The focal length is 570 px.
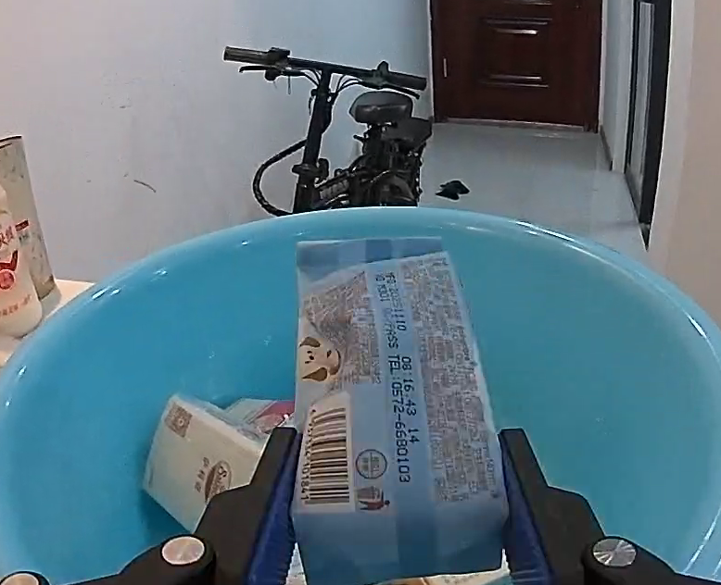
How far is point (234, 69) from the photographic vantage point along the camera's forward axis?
156.8 centimetres

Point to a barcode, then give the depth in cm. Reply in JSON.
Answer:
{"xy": [327, 457], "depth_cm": 10.6}

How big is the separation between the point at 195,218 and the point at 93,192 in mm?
398

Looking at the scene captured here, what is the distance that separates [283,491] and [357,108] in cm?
166.0

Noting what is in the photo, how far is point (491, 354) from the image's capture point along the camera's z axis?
0.308 m

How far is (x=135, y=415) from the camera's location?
274 mm

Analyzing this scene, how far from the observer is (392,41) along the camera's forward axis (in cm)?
290.6

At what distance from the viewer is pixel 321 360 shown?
0.125m

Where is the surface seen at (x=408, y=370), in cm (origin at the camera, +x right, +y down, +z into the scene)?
(1.0, 1.6, 11.7)

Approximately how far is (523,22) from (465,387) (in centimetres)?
390.2

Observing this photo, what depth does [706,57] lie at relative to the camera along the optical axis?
1.068m

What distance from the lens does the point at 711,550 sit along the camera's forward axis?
0.113 m

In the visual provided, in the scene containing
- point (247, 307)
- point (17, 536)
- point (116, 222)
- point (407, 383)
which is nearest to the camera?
point (407, 383)

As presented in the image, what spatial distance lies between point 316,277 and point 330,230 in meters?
0.191

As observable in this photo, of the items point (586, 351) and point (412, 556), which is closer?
point (412, 556)

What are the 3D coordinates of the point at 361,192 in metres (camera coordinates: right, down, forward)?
(0.003, -0.305, 1.731)

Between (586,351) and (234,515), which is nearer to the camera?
(234,515)

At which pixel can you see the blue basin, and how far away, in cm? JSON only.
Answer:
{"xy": [630, 376], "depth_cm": 23.0}

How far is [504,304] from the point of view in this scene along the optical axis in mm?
302
